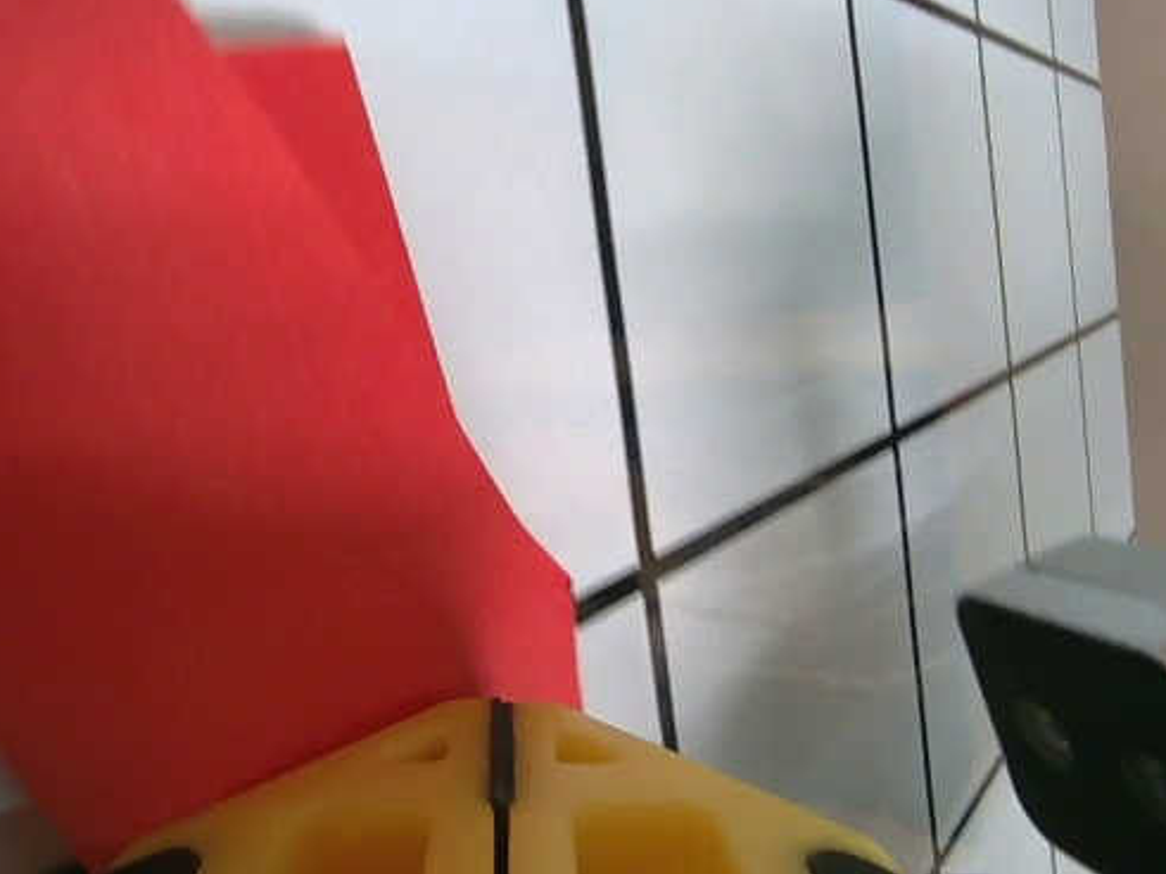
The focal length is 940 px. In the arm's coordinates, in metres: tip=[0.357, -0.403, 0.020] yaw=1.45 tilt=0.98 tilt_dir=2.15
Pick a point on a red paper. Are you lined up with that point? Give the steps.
Red paper: at (91, 381)
Spot straight below the gripper: (435, 731)
Gap right in the picture ≈ -0.038 m
Gap up in the picture ≈ 0.034 m
Picture right, in the arm's axes = (cos(yaw), sin(yaw)) = (cos(1.45), sin(1.45)) = (0.121, 0.993)
Picture up, in the arm's axes = (-sin(yaw), cos(yaw)) = (-0.993, 0.121)
Move = gap right × picture right + gap up × picture up = -0.038 × (0.121, 0.993) + 0.034 × (-0.993, 0.121) = (-0.038, -0.034) m
Goal = tip + move = (0.357, -0.403) + (-0.038, -0.034) = (0.319, -0.437) m
Length of the move = √((-0.038)² + (-0.034)²) = 0.051 m
Lined up (within 0.02 m)? 0.051 ≥ 0.02, so no
